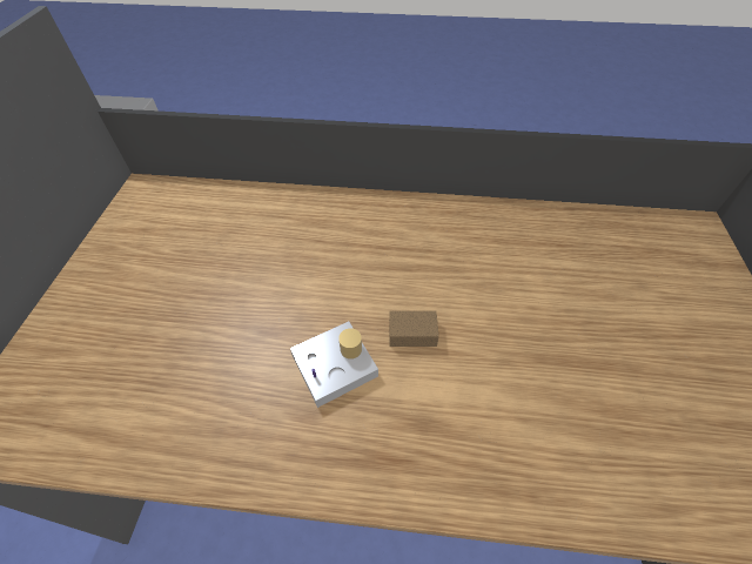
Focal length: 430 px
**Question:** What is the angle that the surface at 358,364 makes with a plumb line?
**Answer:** roughly 89°

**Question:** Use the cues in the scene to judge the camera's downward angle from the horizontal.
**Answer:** roughly 52°

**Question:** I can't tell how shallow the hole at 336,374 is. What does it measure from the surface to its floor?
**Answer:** roughly 0.6 cm

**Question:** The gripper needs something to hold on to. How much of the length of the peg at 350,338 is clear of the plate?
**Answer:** roughly 4.8 cm

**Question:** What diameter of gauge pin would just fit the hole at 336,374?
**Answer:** roughly 3.6 cm

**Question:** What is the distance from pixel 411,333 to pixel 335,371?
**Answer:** roughly 19.0 cm

